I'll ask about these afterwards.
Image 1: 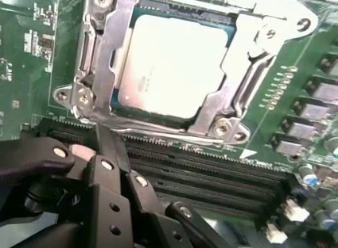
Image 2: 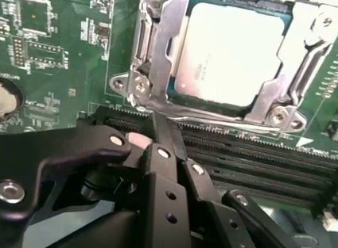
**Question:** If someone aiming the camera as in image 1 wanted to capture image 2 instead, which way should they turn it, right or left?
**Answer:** Left

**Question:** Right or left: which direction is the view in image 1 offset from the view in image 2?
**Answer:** Right

